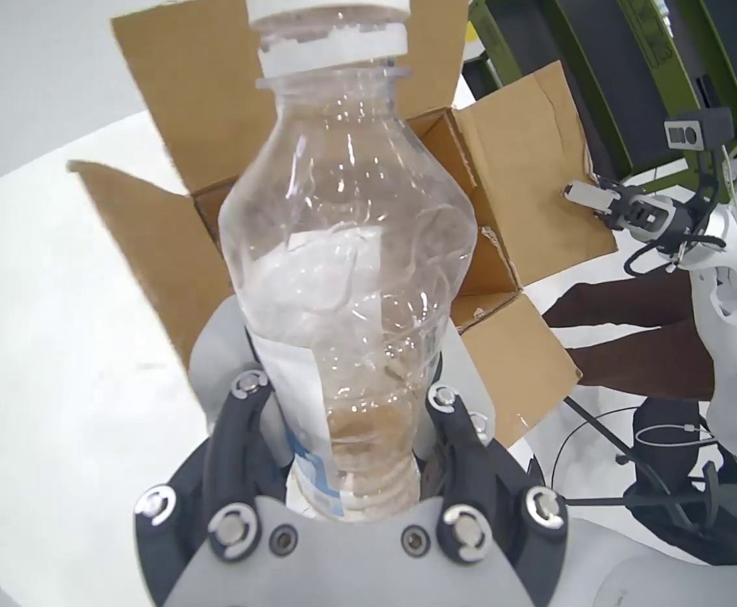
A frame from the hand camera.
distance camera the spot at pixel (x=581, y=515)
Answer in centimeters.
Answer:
148.0cm
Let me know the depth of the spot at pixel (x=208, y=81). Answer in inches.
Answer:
8.4in
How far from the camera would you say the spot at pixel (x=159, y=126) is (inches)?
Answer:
8.4in
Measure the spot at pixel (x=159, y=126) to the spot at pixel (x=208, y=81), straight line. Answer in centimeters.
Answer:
4.7cm
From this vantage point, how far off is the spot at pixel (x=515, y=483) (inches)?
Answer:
2.9in
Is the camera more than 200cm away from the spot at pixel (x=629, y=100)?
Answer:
no
